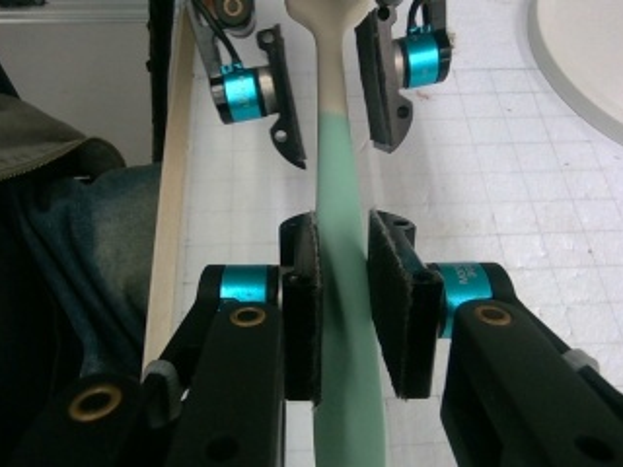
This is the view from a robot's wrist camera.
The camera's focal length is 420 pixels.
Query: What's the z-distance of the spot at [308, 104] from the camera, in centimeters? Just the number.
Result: 26.3
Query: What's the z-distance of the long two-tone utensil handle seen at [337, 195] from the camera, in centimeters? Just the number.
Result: 10.3
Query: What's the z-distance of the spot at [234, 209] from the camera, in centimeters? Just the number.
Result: 23.1
